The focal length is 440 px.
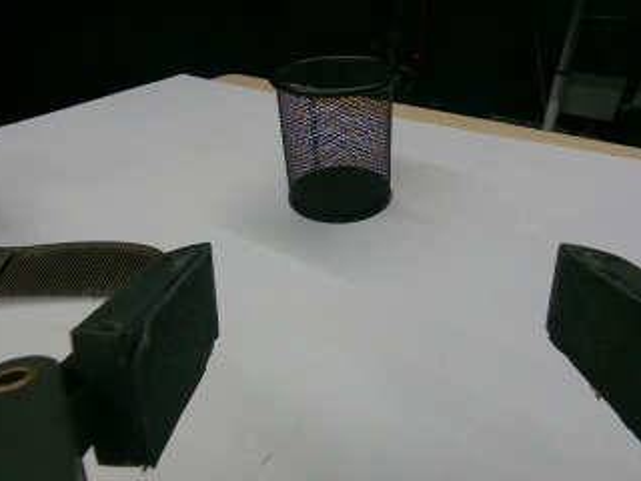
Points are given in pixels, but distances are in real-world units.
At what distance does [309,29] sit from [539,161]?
1419 mm

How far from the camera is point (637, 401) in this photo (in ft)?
0.229

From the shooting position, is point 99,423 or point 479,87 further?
point 479,87

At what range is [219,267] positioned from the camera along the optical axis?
0.959ft

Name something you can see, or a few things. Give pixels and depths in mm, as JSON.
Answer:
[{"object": "cup", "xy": [339, 141], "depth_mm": 287}]

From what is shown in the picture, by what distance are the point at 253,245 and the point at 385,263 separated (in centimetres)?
9.4

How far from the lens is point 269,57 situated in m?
1.575

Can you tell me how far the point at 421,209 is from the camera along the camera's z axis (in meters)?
0.333

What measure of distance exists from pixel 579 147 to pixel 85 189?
1.588ft

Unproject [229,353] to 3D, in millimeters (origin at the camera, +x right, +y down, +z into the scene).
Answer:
(-48, 60, 233)

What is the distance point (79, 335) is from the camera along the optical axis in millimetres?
64

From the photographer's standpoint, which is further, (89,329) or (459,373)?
(459,373)

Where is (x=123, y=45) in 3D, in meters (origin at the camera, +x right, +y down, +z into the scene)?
(-0.594, -0.591, 1.343)

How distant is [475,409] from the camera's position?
0.642ft

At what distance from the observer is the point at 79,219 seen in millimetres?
350

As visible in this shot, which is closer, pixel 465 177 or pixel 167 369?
pixel 167 369

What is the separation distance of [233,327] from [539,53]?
69.14 inches

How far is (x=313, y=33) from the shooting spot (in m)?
1.604
